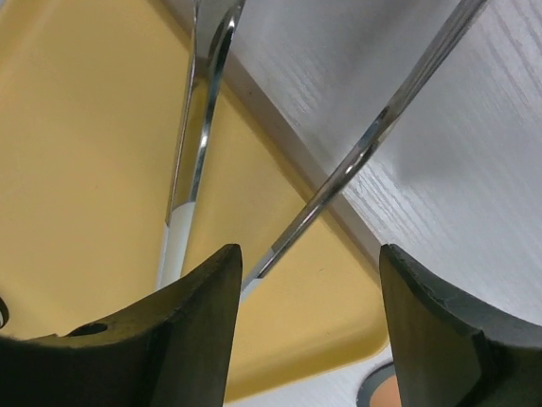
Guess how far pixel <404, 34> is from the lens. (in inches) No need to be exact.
approximately 5in
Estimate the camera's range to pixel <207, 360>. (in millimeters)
approximately 102mm
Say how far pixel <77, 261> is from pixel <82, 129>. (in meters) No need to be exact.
approximately 0.09m
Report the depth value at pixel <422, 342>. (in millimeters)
approximately 89mm
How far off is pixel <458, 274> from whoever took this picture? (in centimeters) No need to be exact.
approximately 18cm
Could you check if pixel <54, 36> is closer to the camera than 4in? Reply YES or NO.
NO
